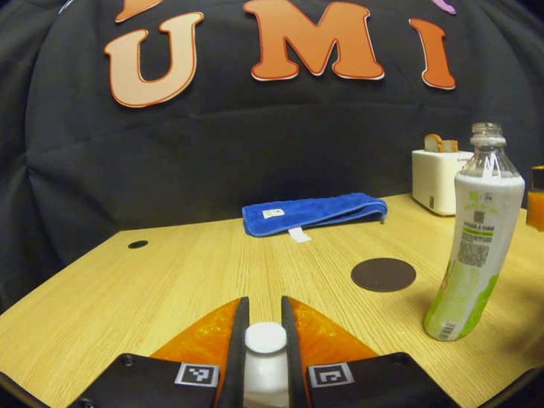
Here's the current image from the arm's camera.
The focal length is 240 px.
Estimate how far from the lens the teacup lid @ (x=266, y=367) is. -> 8.3 cm
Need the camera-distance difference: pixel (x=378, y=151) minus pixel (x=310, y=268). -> 20.5 cm
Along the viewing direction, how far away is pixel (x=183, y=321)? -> 25.8 cm
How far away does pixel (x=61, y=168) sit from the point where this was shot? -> 49.7 cm
